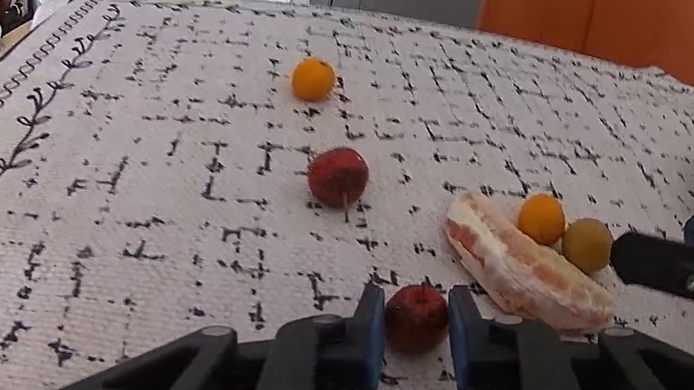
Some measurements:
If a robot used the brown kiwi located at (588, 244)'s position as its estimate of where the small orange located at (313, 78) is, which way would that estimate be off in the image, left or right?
right
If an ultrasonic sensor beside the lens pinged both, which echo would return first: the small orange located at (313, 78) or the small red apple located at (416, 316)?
the small red apple
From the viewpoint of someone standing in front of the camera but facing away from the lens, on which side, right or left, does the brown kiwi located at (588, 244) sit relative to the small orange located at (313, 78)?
right
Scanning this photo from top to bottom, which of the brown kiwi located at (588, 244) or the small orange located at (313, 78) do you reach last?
the brown kiwi
